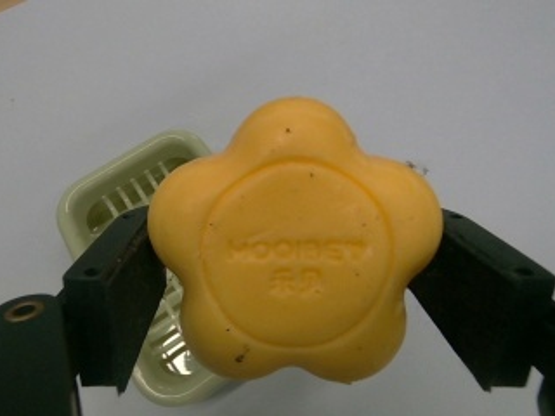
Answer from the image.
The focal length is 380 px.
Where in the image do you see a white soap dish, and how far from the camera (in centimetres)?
White soap dish not visible

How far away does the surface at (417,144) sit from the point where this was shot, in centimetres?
About 23.4 cm

